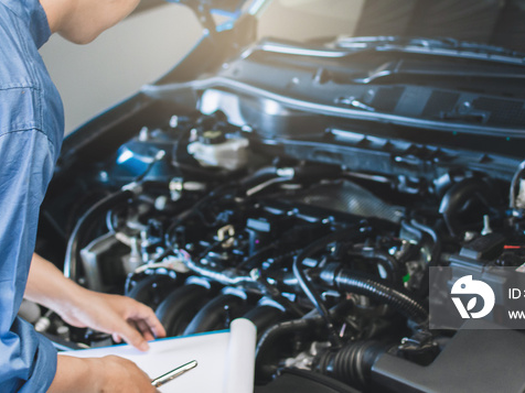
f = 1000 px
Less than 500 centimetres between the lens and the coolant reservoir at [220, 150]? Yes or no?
yes
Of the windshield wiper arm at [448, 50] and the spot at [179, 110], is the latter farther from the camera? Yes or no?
yes
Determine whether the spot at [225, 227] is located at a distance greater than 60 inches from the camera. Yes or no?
yes
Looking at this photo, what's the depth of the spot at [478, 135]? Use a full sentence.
The spot at [478, 135] lies at roughly 203.6 centimetres from the camera.
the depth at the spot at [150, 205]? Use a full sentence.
The spot at [150, 205] lies at roughly 249.0 centimetres from the camera.
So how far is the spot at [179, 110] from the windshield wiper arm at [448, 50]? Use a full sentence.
Going straight from the spot at [179, 110] to the windshield wiper arm at [448, 50] covers 94.6 centimetres.
